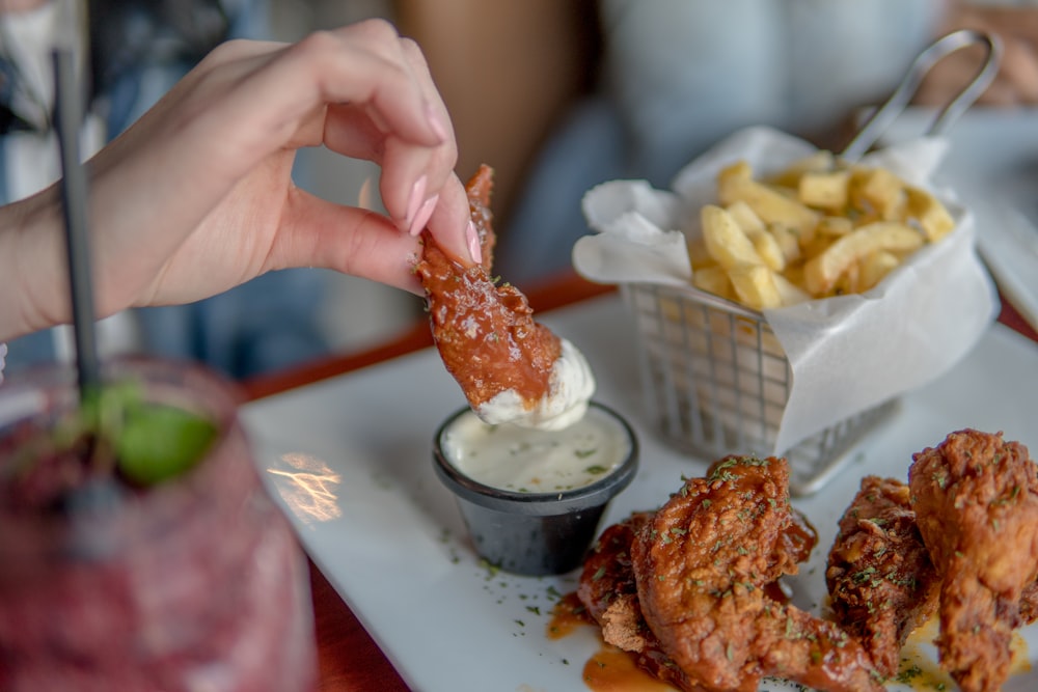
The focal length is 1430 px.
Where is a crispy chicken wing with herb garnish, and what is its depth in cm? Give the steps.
Position in the image: (498, 334)
Endpoints: (428, 232), (550, 425)
Size in the image = √((550 - 428)² + (425 - 232)²) = 228 px
True size ≈ 7.4 cm
Distance from the camera = focal length × true size / size in the image = 1430 × 7.4 / 228 = 46.4 cm
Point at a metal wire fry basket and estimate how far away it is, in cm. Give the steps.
Position in the image: (739, 348)
Endpoints: (683, 447), (970, 30)
Size in the image = √((970 - 683)² + (447 - 30)²) = 506 px
True size ≈ 19.0 cm
Distance from the camera = focal length × true size / size in the image = 1430 × 19.0 / 506 = 53.7 cm
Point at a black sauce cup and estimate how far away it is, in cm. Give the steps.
Position in the image: (533, 514)
Endpoints: (462, 511), (626, 487)
Size in the image = √((626 - 462)² + (511 - 487)²) = 166 px
True size ≈ 5.5 cm
Distance from the camera = focal length × true size / size in the image = 1430 × 5.5 / 166 = 47.4 cm
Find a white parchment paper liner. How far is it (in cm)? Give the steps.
Position in the image: (816, 330)
Endpoints: (585, 199), (975, 342)
Size in the image = √((975 - 585)² + (342 - 199)²) = 415 px
True size ≈ 15.2 cm
Distance from the camera = focal length × true size / size in the image = 1430 × 15.2 / 415 = 52.4 cm
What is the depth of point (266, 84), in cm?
37.3
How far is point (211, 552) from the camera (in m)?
0.316
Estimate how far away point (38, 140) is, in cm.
67.8
